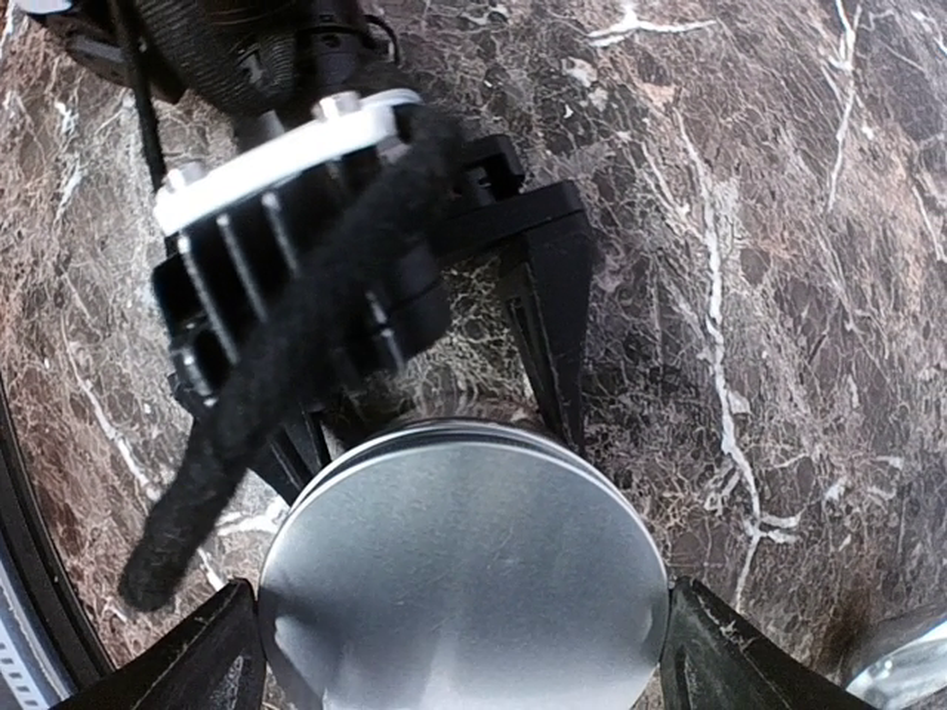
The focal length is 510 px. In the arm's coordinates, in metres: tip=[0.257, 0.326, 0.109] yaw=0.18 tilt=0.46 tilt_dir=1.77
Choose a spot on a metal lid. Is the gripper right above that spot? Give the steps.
Metal lid: at (459, 565)
Where the gripper would land: (461, 613)
Gap right in the picture ≈ -0.001 m
Gap up in the picture ≈ 0.012 m
Picture right, in the arm's axes = (cos(yaw), sin(yaw)) = (cos(0.18), sin(0.18)) = (0.984, 0.179)
Picture up, in the arm's axes = (-sin(yaw), cos(yaw)) = (-0.179, 0.984)
Move = gap right × picture right + gap up × picture up = -0.001 × (0.984, 0.179) + 0.012 × (-0.179, 0.984) = (-0.003, 0.012) m
Target = tip + move = (0.257, 0.326) + (-0.003, 0.012) = (0.254, 0.338) m
Distance to move = √((-0.003)² + 0.012²) = 0.012 m
Lined up (within 0.02 m)? 0.012 < 0.02, so yes
